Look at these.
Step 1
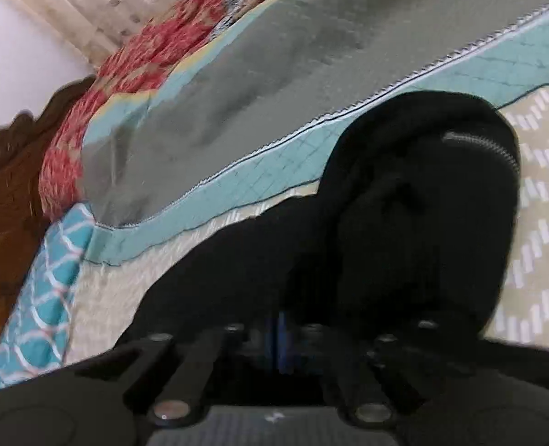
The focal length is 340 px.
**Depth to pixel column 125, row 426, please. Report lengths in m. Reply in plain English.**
Close to 0.047 m.

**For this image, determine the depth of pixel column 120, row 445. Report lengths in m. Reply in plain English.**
Somewhere near 0.042 m.

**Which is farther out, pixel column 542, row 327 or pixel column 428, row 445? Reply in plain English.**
Pixel column 542, row 327 is further.

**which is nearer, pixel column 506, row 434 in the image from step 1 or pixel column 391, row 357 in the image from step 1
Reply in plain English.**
Pixel column 506, row 434 in the image from step 1.

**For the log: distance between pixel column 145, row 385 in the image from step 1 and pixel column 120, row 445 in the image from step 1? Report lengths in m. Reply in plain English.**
Straight line: 0.023 m.

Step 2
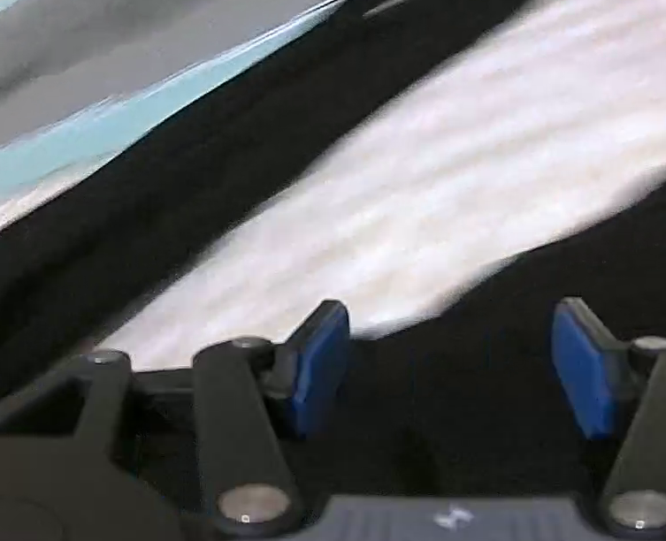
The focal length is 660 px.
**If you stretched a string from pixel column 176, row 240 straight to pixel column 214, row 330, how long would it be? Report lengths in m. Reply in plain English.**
0.066 m

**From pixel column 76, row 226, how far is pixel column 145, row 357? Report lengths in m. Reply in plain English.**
Straight line: 0.096 m.

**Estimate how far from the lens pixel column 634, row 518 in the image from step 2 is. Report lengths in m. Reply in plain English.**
The depth is 0.054 m.

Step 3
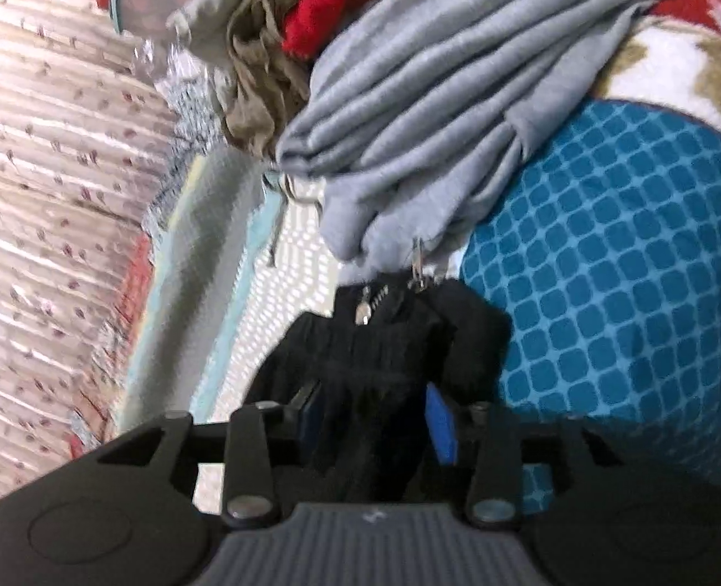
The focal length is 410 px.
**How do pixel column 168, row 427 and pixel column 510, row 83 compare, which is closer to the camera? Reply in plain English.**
Pretty sure it's pixel column 168, row 427.

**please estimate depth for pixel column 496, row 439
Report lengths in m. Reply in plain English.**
0.078 m.

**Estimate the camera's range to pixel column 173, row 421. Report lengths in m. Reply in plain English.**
Somewhere near 0.083 m.

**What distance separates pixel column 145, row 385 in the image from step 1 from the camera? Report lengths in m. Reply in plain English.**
Roughly 0.065 m from the viewpoint.

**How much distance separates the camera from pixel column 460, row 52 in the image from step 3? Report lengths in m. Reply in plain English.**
Somewhere near 0.164 m.

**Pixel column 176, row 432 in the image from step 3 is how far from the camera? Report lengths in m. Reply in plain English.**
Roughly 0.078 m.

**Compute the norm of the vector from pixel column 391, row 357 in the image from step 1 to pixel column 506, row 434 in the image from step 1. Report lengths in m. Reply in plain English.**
About 0.037 m, straight-line.

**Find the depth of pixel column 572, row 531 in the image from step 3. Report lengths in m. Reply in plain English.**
0.046 m.

